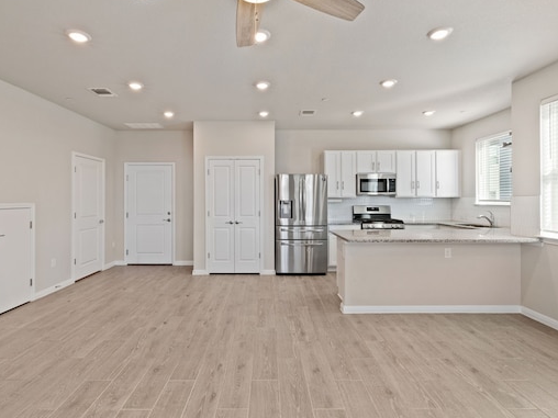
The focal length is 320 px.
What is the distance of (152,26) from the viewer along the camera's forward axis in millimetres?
2426

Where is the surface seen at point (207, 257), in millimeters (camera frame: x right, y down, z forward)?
(-1257, 838, 5470)

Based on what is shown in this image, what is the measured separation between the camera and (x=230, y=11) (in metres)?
2.26

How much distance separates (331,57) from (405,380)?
9.15 ft

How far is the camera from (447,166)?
5.95m

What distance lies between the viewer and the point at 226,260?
5498mm

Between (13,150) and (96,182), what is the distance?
5.94 ft

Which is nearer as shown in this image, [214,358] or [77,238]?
[214,358]

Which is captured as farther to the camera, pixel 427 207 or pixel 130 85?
pixel 427 207

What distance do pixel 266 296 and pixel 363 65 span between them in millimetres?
3006

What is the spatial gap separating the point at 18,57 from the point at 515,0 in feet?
13.6

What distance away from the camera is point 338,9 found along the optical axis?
5.70ft

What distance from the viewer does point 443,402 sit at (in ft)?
6.80

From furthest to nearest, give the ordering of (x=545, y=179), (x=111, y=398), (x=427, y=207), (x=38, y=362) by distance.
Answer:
(x=427, y=207) → (x=545, y=179) → (x=38, y=362) → (x=111, y=398)

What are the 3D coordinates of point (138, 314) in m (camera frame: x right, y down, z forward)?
(-1.59, 1.19, 3.55)

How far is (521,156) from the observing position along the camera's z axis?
367cm

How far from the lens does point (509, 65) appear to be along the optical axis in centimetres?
325

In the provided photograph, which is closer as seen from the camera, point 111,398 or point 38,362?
point 111,398

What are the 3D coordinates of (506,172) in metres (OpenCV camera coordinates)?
(3.52, -0.56, 5.02)

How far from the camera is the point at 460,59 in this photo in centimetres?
310

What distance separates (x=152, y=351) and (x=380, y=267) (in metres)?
2.52

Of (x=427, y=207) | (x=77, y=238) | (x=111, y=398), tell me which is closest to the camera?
(x=111, y=398)

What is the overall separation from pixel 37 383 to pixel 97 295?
2.17 metres
